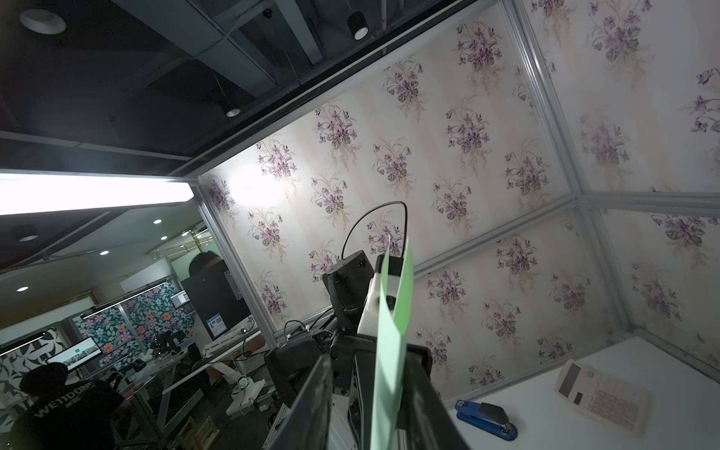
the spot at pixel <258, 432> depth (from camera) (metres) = 2.40
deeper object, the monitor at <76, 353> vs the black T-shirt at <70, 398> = monitor
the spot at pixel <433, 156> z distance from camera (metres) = 0.76
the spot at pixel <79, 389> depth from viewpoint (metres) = 1.99
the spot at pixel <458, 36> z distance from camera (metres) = 0.71
